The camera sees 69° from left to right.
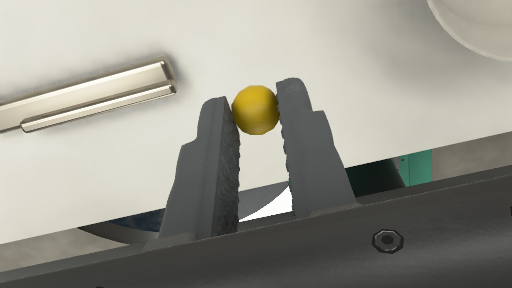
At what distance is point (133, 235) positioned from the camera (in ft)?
5.050

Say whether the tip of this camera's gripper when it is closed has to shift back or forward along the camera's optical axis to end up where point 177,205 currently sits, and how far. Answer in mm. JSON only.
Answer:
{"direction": "back", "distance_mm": 53}

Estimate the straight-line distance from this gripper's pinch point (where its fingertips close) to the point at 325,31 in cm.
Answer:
16.9

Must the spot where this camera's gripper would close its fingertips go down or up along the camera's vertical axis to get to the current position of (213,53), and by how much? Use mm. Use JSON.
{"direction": "up", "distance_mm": 59}

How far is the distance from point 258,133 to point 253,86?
0.061ft

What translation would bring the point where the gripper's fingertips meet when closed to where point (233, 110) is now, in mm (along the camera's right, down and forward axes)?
(-9, 1, -8)

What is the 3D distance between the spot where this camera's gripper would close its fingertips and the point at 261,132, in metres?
0.012

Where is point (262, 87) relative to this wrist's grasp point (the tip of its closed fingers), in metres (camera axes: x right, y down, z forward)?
(0.002, -0.008, -0.008)

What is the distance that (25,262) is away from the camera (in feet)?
5.317

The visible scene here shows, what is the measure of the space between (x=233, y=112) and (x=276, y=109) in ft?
0.055

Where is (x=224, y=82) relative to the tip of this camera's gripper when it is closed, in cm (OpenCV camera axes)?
(-2.7, -3.8, 16.5)

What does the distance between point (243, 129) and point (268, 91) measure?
0.018 metres

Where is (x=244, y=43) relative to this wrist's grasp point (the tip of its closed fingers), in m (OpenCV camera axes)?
(-0.010, -0.066, 0.146)

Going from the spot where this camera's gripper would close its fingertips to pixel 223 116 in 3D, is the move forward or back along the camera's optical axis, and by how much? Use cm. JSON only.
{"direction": "back", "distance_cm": 1.8}

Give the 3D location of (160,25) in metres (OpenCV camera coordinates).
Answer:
(-0.074, -0.092, 0.289)

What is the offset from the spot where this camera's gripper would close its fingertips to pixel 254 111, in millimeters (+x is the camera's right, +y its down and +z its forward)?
(-1, 2, -13)

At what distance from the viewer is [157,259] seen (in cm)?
6.8

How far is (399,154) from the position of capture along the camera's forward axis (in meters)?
0.363

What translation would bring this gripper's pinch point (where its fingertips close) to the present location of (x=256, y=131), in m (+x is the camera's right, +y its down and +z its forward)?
(0.000, 0.009, -0.008)

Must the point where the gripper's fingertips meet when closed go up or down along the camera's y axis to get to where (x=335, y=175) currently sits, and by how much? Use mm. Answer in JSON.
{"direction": "down", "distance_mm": 22}
